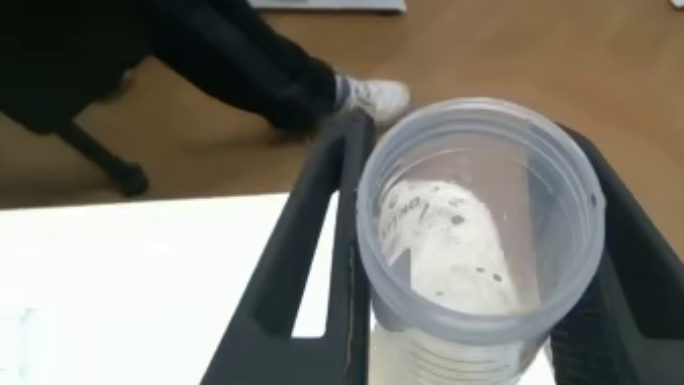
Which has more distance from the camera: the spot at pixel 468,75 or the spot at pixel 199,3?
The spot at pixel 468,75
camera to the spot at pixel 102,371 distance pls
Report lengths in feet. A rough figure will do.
1 ft
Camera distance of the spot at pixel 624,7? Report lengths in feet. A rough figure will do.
6 ft
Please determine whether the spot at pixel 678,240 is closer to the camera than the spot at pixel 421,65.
Yes
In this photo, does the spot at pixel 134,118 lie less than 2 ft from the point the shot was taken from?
No
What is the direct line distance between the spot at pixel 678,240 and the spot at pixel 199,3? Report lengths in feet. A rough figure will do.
3 ft
